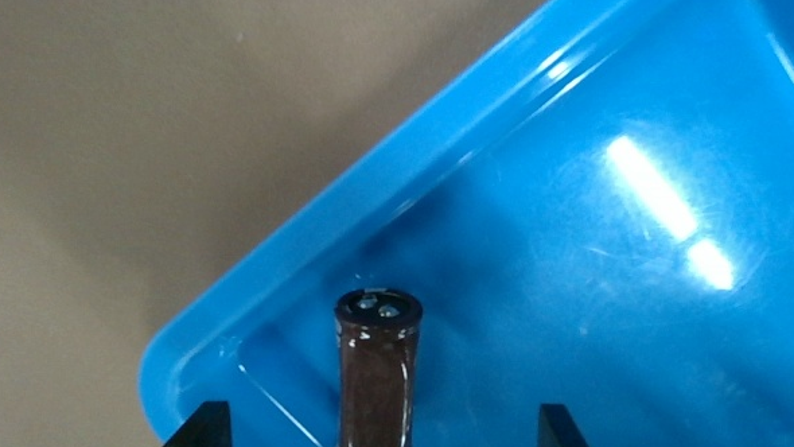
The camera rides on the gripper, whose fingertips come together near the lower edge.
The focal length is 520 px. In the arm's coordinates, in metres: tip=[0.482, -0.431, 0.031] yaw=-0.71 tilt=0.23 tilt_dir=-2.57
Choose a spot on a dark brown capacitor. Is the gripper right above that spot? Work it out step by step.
Dark brown capacitor: pixel (377, 385)
Going straight down, the gripper lands at: (388, 413)
Offset right in the picture ≈ -0.003 m
Offset up in the picture ≈ 0.010 m
Picture right, in the arm's axes = (cos(yaw), sin(yaw)) = (cos(-0.71), sin(-0.71)) = (0.758, -0.652)
Picture up, in the arm's axes = (-sin(yaw), cos(yaw)) = (0.652, 0.758)
Move = offset right × picture right + offset up × picture up = -0.003 × (0.758, -0.652) + 0.010 × (0.652, 0.758) = (0.004, 0.010) m
Target = tip + move = (0.482, -0.431) + (0.004, 0.010) = (0.486, -0.421) m
Length of the move = √(0.004² + 0.010²) = 0.011 m
Lined up (within 0.02 m)? 0.011 < 0.02, so yes
